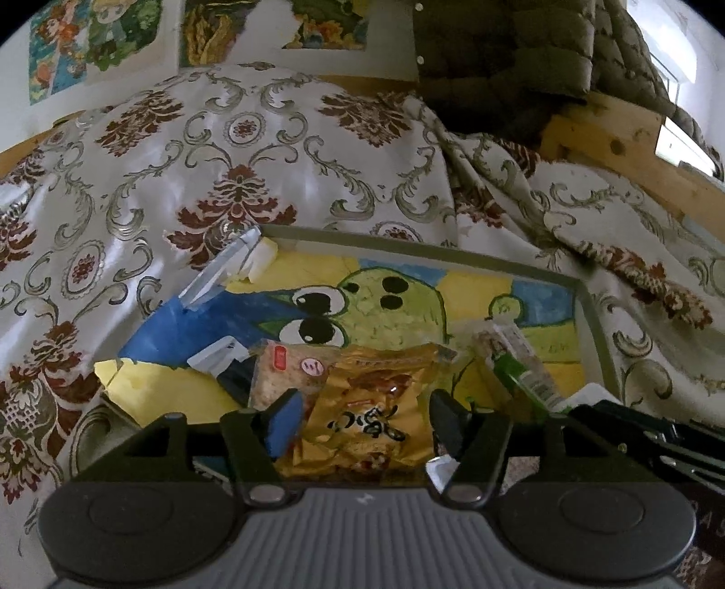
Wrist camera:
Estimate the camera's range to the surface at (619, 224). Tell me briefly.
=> Looks like 31.8cm.
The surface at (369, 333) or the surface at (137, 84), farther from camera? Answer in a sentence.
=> That's the surface at (137, 84).
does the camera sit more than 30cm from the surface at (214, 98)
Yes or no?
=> yes
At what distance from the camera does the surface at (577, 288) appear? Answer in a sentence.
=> I'd estimate 28.5cm.
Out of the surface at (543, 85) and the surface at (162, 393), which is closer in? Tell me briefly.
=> The surface at (162, 393).
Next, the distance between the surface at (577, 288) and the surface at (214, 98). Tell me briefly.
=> 58.8cm
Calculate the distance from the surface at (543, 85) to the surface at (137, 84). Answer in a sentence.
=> My estimate is 99.0cm.
